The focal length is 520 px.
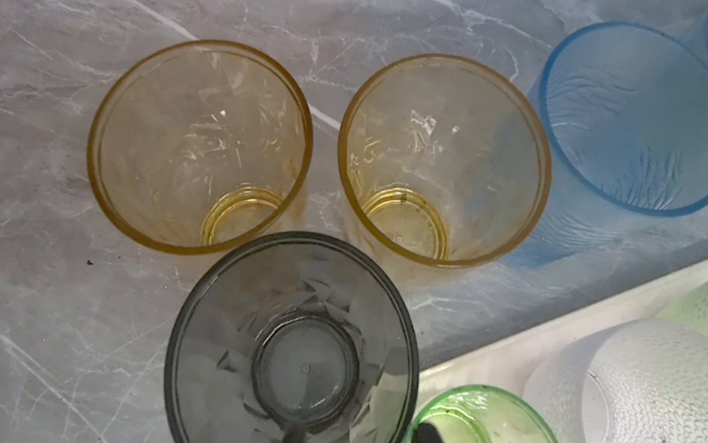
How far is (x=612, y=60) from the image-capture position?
229 millimetres

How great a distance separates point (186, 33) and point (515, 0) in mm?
249

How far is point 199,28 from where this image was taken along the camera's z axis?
1.196 feet

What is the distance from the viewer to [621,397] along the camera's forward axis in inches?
8.55

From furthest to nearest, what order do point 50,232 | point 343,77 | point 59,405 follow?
1. point 343,77
2. point 50,232
3. point 59,405

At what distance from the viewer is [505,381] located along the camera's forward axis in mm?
312

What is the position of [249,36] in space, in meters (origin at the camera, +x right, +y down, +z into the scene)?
(-0.075, -0.126, 0.365)

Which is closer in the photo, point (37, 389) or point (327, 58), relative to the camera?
point (37, 389)

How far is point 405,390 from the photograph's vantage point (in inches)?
7.11

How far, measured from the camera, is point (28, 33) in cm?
35.6

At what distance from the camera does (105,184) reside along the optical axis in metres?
0.19

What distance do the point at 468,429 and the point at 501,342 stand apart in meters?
0.05

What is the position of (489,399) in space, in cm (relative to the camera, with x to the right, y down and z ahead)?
(6.2, 7.5, 24.7)

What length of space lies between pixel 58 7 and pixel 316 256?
304 millimetres

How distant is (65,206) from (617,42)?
12.65 inches

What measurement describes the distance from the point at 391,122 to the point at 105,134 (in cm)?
11.4

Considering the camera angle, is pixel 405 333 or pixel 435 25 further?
pixel 435 25

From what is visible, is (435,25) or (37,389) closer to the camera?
(37,389)

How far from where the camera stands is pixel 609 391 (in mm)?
217

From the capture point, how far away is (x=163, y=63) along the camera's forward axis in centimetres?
20.2

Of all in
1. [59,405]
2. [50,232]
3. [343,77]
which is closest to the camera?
[59,405]

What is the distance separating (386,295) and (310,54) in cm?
22.9

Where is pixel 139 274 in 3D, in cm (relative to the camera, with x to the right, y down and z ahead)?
(-12.9, 2.8, 32.0)
